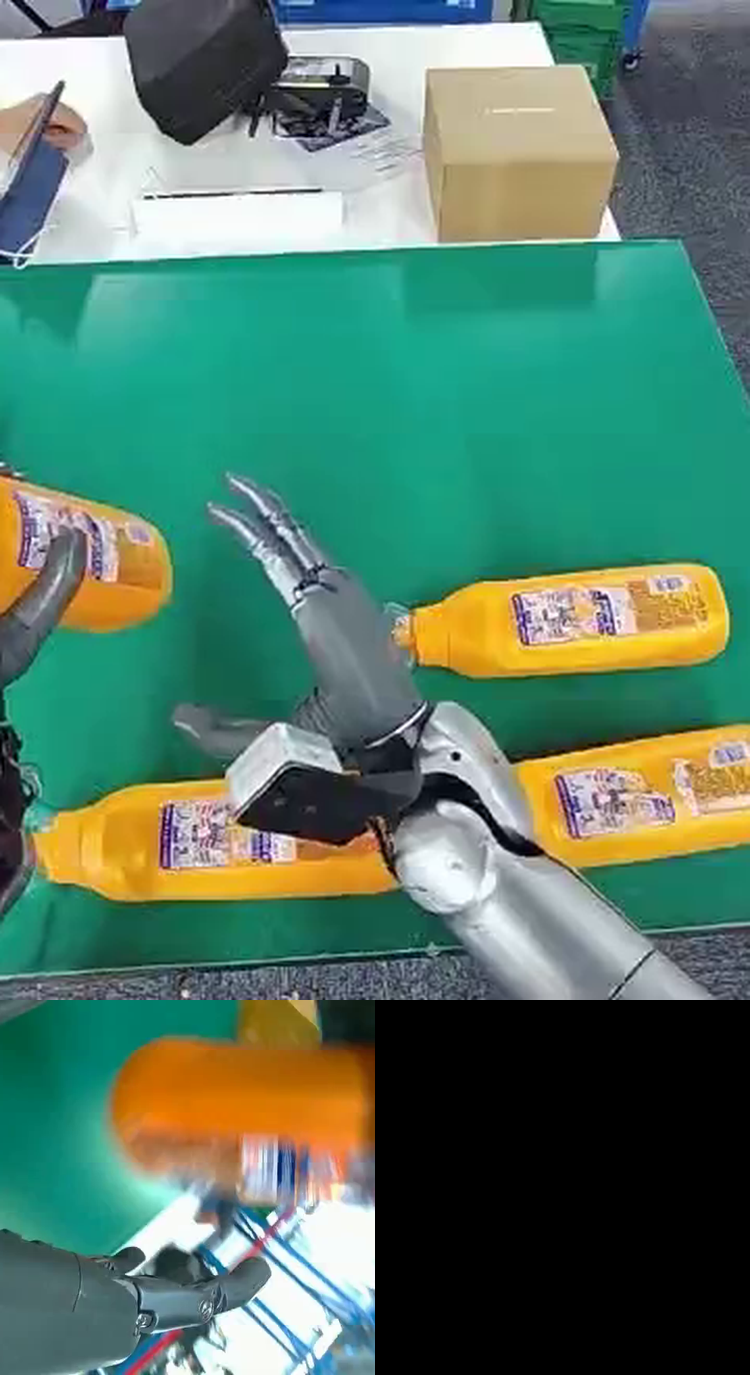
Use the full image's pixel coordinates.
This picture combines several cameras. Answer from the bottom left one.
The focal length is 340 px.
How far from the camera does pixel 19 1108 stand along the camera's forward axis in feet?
1.133

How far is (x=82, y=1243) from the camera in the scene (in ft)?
2.125

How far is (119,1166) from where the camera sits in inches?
22.22

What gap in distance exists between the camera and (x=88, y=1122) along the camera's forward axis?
0.435 meters

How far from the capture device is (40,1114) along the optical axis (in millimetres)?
371

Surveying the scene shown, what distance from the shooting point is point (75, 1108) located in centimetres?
40.2

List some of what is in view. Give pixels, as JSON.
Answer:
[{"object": "bottle", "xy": [245, 1102]}]
